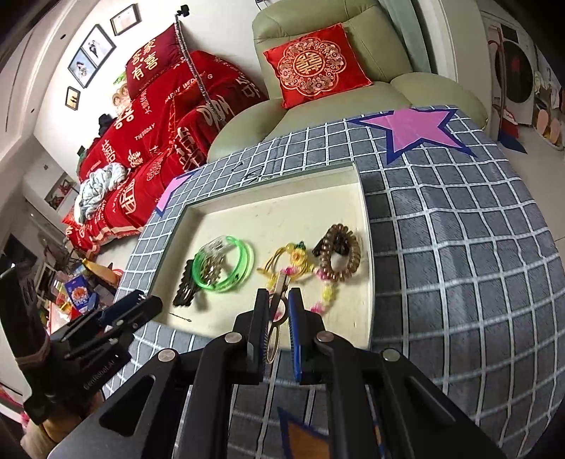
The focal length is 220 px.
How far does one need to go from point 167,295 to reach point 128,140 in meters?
1.962

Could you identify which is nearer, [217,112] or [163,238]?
[163,238]

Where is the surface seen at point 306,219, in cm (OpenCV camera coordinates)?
(3.7, -2.8, 26.9)

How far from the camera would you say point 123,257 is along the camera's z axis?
1.704 metres

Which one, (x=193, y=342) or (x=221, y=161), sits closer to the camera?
(x=193, y=342)

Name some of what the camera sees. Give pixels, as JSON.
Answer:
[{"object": "slim gold hair clip", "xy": [277, 307]}, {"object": "brown coil tie", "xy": [337, 261]}, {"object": "pink-and-yellow bead bracelet", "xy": [326, 293]}]

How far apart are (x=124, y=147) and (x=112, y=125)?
31.4 centimetres

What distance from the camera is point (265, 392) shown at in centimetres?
17.1

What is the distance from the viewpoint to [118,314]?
170mm

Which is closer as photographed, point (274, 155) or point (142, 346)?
point (142, 346)

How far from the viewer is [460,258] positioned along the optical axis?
15.6 centimetres

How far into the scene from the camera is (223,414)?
44 mm

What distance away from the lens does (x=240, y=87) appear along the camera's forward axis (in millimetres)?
1183

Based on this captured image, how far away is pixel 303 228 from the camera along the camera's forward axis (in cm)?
26.1

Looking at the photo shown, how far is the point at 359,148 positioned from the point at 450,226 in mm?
194

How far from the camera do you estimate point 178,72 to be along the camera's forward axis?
1077mm

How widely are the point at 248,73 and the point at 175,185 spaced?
51.56 inches

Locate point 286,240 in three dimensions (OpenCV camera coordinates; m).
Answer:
(0.012, -0.001, 0.262)
